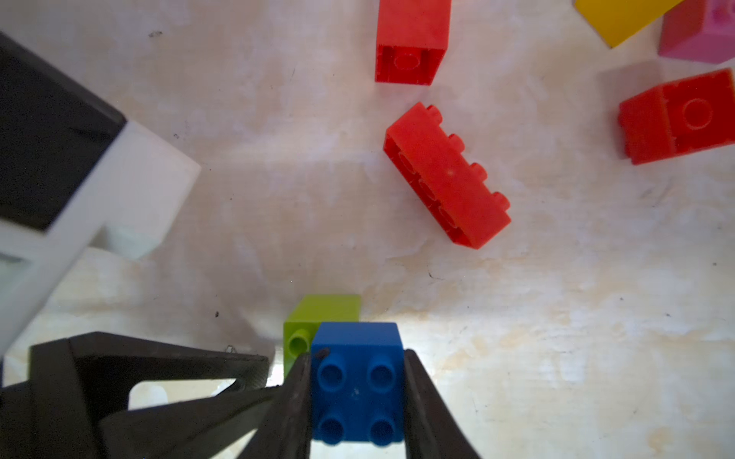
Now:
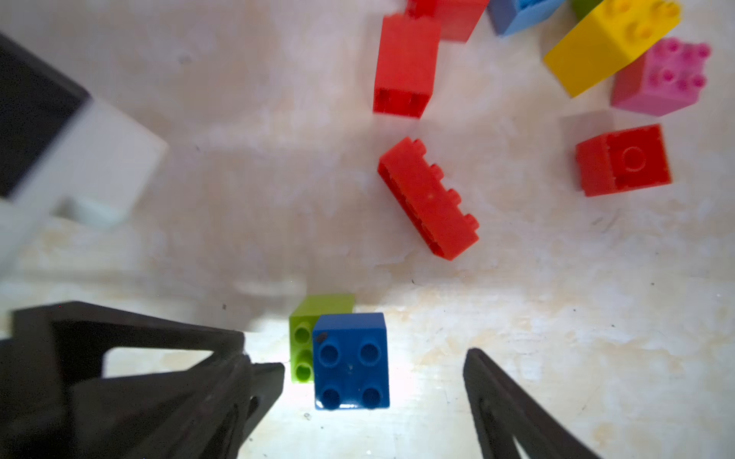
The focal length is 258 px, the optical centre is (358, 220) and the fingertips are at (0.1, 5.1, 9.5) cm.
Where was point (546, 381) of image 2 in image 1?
[590, 382]
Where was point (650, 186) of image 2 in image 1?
[718, 145]
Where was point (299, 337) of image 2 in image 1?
[295, 348]
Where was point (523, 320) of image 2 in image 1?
[560, 313]
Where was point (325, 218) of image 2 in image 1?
[326, 208]
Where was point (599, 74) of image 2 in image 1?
[645, 15]
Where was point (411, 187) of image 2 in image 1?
[426, 163]
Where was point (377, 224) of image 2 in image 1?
[386, 211]
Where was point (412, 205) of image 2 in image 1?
[428, 186]
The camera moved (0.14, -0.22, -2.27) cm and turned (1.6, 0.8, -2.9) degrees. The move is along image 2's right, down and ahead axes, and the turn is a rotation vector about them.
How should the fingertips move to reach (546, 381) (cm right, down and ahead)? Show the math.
In image 1: (590, 382)
Lens distortion: small
With the camera's turn undone = (590, 382) rotated by (-1.6, -0.8, 2.9) degrees = (579, 402)
Parallax in x = 579 - 546 = 33 px
Pixels from centre = 579 - 358 = 221 px
Depth = (focal length * move right - pixels from centre * move ahead) / parallax = (258 * 0.14 - 221 * (-2.27)) / 33 = (36.12 - (-501.67)) / 33 = 537.79 / 33 = 16.3 cm
Right of the camera ~ 12.0 cm
Down from the camera ~ 9.5 cm
From the fingertips = (right, down, depth) - fingertips = (12.0, 9.5, 16.3) - (0.1, 5.1, 9.5) = (11.9, 4.4, 6.8) cm
Would the fingertips close on that exact spot? no
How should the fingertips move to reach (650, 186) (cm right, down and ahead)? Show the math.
In image 1: (718, 145)
Lens distortion: small
With the camera's turn undone = (718, 145) rotated by (-1.6, -0.8, 2.9) degrees = (708, 172)
Parallax in x = 708 - 650 = 58 px
Pixels from centre = 708 - 358 = 350 px
Depth = (focal length * move right - pixels from centre * move ahead) / parallax = (258 * 0.14 - 350 * (-2.27)) / 58 = (36.12 - (-794.5)) / 58 = 830.62 / 58 = 14.3 cm
Right of the camera = (x - centre x) * depth / focal length = (650 - 358) * 14.3 / 258 = 16.2 cm
Down from the camera = (y - centre y) * depth / focal length = (186 - 220) * 14.3 / 258 = -1.9 cm
From the fingertips = (right, down, depth) - fingertips = (16.2, -1.9, 14.3) - (0.1, 5.1, 9.5) = (16.1, -7.0, 4.8) cm
Would the fingertips close on that exact spot? no
